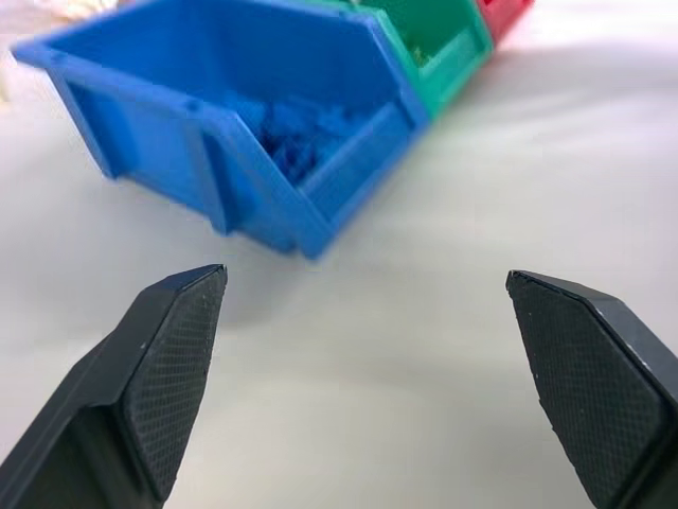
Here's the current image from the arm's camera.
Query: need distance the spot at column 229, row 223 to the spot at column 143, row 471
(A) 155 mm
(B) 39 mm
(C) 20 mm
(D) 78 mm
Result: (A) 155 mm
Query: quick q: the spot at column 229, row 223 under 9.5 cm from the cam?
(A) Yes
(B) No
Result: (B) No
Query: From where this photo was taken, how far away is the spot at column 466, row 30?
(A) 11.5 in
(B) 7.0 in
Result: (A) 11.5 in
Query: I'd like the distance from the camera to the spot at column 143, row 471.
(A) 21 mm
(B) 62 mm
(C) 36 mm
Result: (B) 62 mm
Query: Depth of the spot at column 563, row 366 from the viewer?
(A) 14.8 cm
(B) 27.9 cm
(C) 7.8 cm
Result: (C) 7.8 cm
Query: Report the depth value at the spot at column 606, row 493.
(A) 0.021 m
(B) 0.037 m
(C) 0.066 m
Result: (C) 0.066 m
